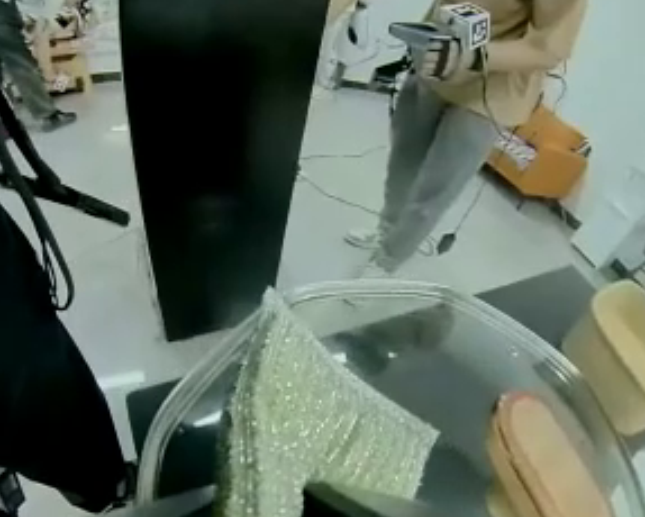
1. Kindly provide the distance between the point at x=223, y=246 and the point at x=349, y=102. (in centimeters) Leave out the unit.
306.7
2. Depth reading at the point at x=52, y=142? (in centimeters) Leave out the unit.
172.9
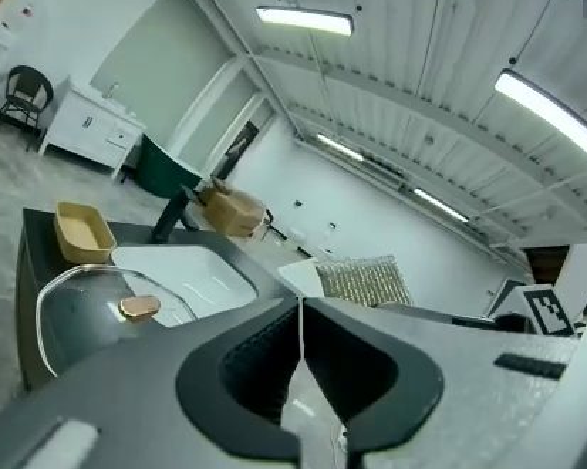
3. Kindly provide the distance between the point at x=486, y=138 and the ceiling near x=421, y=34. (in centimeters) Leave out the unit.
138.1
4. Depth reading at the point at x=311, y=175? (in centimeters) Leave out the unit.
488.7
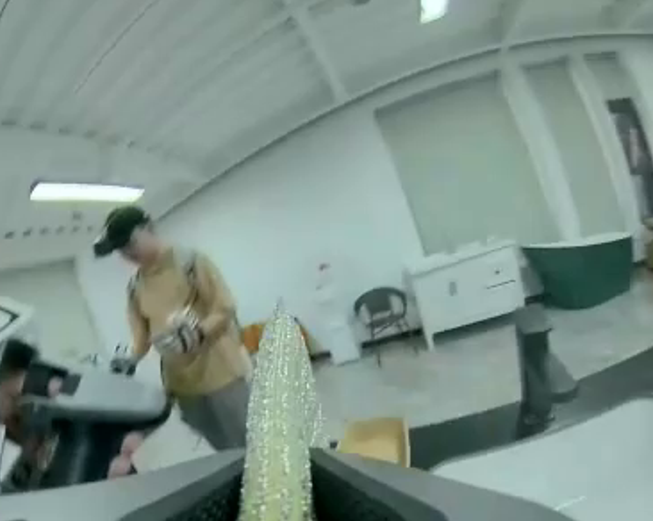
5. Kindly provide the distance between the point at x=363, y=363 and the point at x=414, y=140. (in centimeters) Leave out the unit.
249.4
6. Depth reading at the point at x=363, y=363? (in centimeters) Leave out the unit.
270.5
